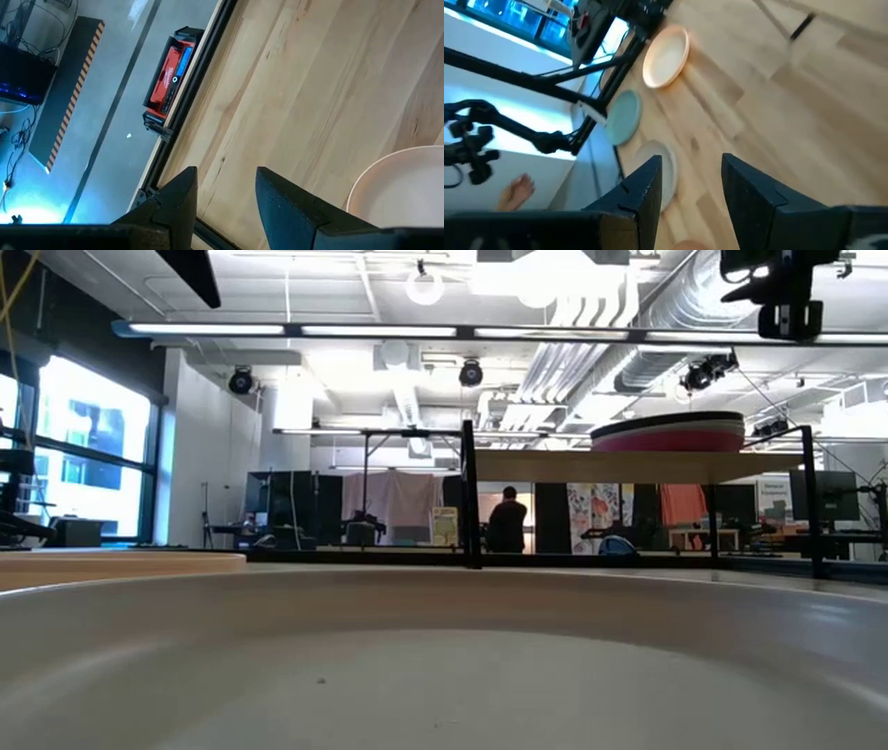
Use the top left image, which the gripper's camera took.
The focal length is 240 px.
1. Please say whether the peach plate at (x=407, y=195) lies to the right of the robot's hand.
Yes
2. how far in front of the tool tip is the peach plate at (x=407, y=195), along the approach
0.160 m
